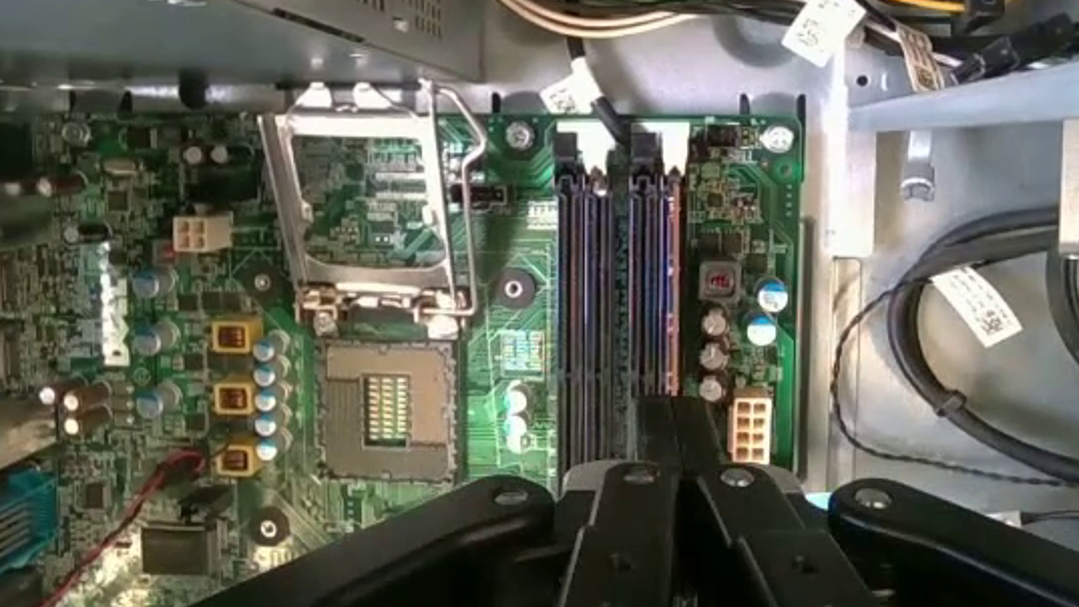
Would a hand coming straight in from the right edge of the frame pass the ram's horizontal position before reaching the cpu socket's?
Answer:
yes
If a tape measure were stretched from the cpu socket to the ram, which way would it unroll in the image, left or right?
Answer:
right
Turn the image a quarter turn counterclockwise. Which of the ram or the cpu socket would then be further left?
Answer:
the ram
